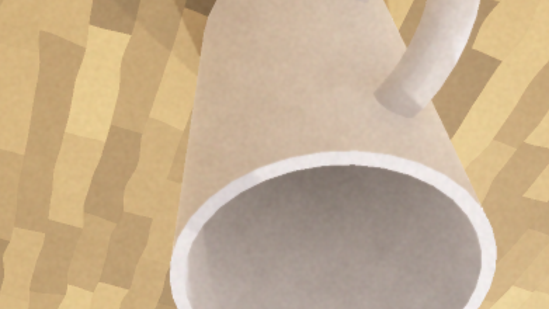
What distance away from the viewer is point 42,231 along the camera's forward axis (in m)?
0.27

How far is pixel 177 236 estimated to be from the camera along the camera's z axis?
0.397ft

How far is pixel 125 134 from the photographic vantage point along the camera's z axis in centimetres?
23.8

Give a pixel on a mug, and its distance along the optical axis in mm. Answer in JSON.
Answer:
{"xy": [325, 104], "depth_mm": 122}

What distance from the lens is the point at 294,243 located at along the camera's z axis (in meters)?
0.18

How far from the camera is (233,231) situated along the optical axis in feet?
0.57

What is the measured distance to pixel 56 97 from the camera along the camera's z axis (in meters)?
0.23

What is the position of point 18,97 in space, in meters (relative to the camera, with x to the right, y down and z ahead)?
(-0.097, -0.022, 0.227)

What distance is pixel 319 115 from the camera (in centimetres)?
11.8

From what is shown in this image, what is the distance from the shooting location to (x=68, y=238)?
10.60 inches
